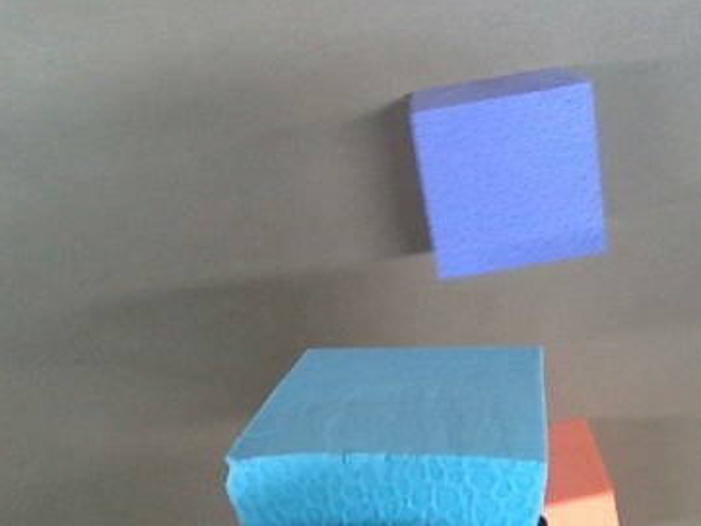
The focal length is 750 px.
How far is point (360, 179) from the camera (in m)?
0.312
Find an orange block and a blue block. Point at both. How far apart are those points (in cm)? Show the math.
Orange block: at (583, 515), depth ≈ 30.6 cm
Blue block: at (509, 165), depth ≈ 25.0 cm
Gap in the image plane ≈ 13.8 cm
Depth gap = 30.6 − 25.0 = 5.6 cm
Straight-line distance = √(gap in the image plane² + depth gap²) = √(13.8² + 5.6²) = 14.9 cm
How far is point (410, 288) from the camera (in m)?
0.331
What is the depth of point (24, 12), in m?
0.285
